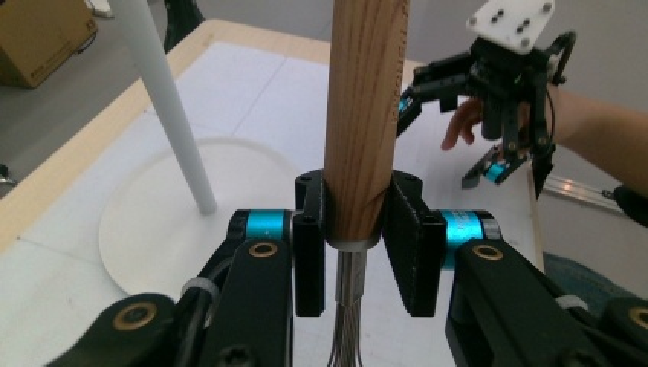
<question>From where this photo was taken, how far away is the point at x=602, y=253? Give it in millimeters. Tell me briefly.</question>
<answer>The range from the camera to the point at x=602, y=253 is 1068 millimeters.</answer>
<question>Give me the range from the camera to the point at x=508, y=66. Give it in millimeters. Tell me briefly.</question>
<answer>The estimated depth of the point at x=508, y=66 from the camera is 278 millimeters.</answer>
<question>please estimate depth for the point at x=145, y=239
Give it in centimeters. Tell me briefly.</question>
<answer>Along the camera's viewing axis, the point at x=145, y=239 is 31.8 centimeters out.</answer>
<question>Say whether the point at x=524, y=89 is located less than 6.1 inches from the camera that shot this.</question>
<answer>No</answer>
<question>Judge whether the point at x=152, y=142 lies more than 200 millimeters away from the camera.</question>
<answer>Yes</answer>
